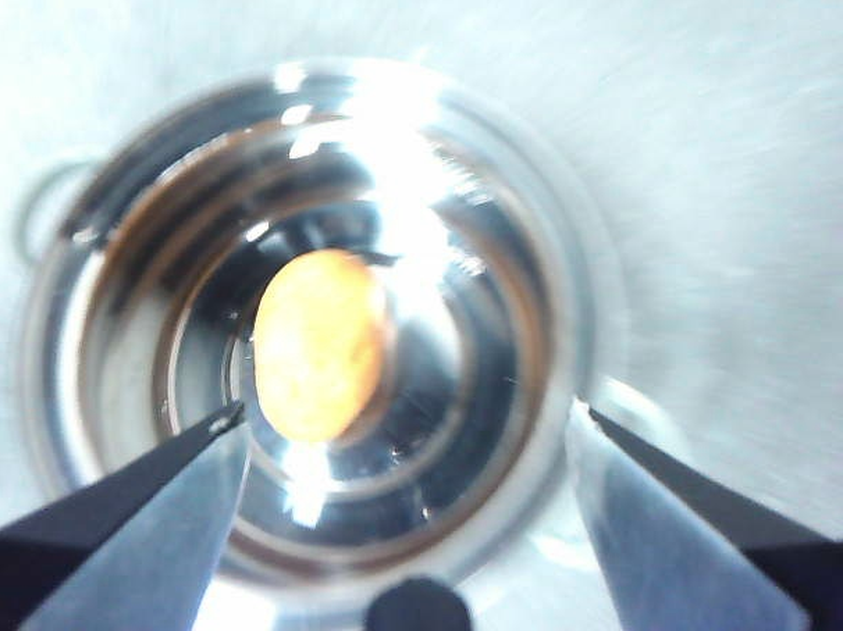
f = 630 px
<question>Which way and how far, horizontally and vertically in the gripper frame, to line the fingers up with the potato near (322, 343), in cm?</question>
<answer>It's 3.7 centimeters to the left and 4.3 centimeters down.</answer>
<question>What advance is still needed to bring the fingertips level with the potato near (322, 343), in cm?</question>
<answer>Still 12.6 centimeters.</answer>
